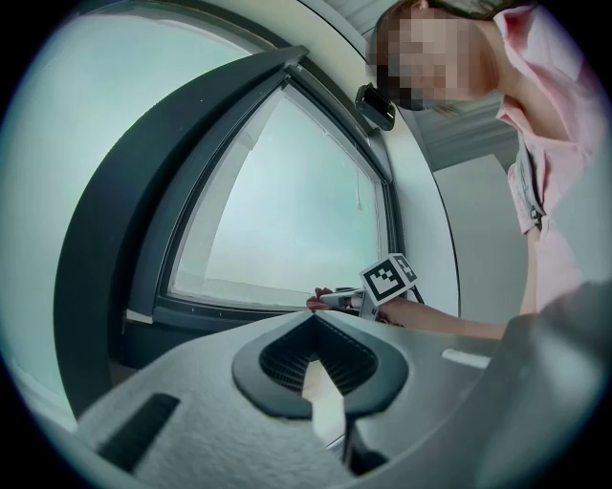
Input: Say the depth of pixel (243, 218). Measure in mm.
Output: 284
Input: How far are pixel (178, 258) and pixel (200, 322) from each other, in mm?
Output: 113
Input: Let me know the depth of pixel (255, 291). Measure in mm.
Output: 275
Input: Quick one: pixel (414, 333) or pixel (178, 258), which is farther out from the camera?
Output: pixel (178, 258)
